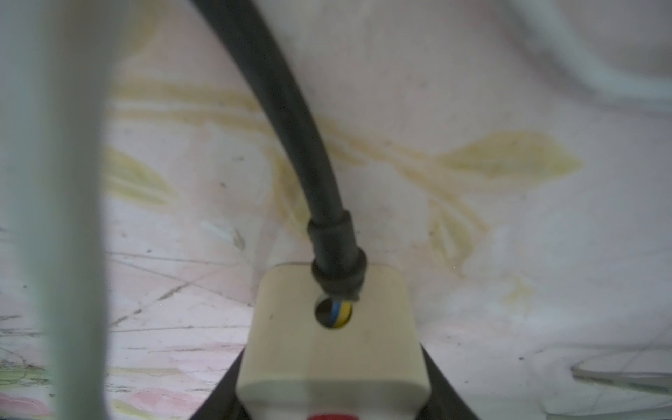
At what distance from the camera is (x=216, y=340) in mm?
105

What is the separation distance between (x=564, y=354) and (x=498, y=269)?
81 mm

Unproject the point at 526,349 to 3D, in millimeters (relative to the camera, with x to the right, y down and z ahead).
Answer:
(87, 61, 106)

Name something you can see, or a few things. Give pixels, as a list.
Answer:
- black cord (291, 109)

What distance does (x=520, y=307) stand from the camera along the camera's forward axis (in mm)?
85

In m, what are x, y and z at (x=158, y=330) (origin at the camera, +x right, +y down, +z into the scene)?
(-0.074, 0.049, 0.100)

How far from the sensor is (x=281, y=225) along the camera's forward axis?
61 millimetres

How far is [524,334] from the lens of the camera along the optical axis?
0.319 feet

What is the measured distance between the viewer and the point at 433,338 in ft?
0.330

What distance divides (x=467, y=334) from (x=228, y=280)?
96 millimetres

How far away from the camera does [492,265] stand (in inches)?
2.78

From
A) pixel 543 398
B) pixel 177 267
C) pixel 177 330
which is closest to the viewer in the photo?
pixel 177 267

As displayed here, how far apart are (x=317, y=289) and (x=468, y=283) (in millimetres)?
50

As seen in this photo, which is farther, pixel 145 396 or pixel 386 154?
pixel 145 396

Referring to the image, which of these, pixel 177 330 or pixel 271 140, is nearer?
pixel 271 140

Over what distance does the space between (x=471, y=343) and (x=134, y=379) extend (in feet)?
0.602

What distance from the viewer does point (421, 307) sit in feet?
0.286

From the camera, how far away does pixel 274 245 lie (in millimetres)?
66
